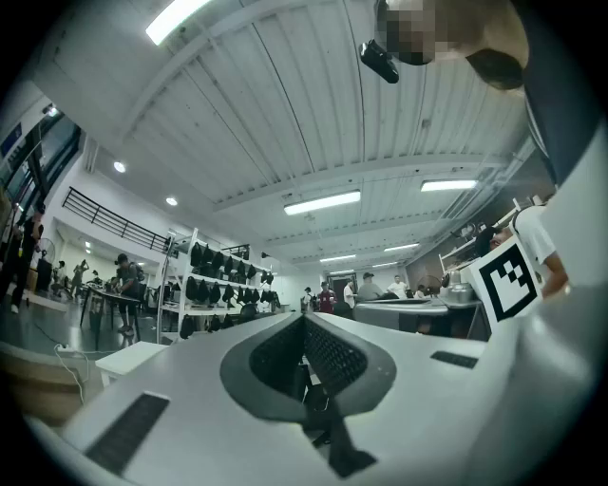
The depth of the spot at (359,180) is 2.15 meters.
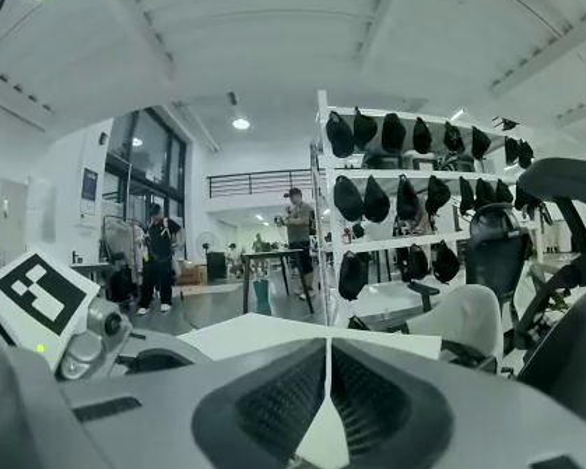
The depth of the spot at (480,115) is 1.85 meters.
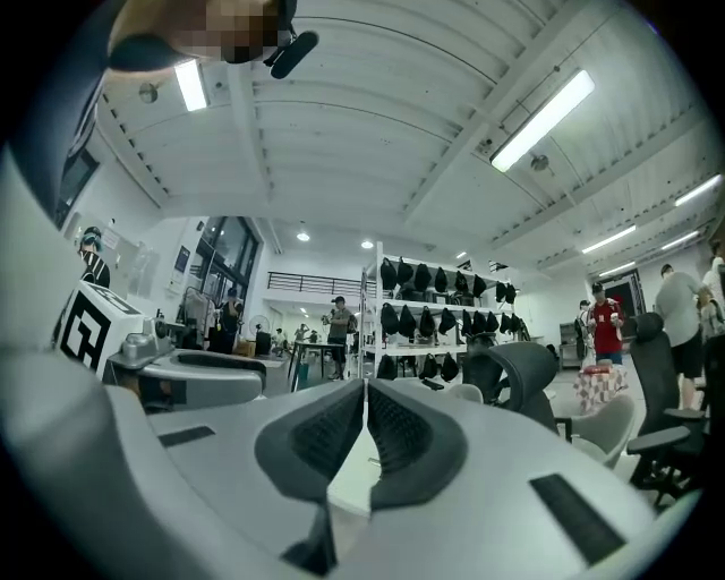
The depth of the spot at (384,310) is 1.36 meters.
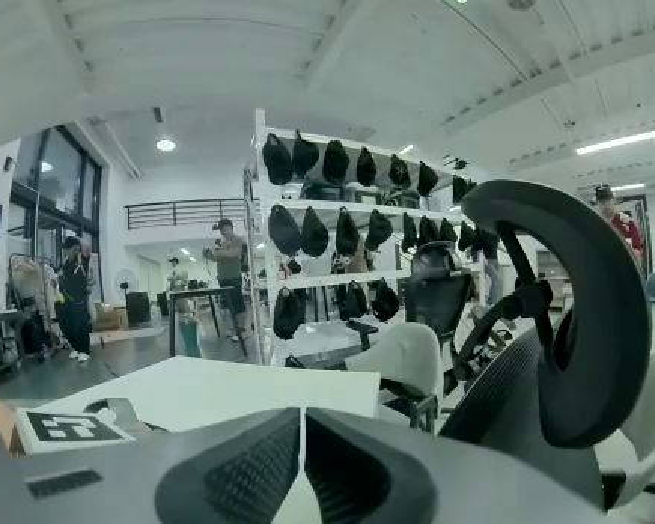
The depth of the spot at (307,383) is 0.57 meters.
